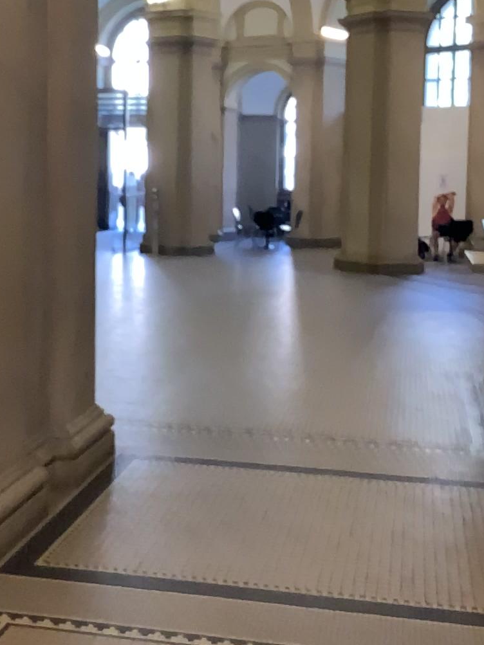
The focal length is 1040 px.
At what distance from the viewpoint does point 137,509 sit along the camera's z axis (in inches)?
189

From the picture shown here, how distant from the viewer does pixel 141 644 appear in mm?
3547

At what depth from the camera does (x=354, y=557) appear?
14.4 feet

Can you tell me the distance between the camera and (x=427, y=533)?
4.67 m

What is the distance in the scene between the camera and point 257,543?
4.48 metres

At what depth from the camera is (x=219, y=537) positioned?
451 centimetres

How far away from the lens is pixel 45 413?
195 inches
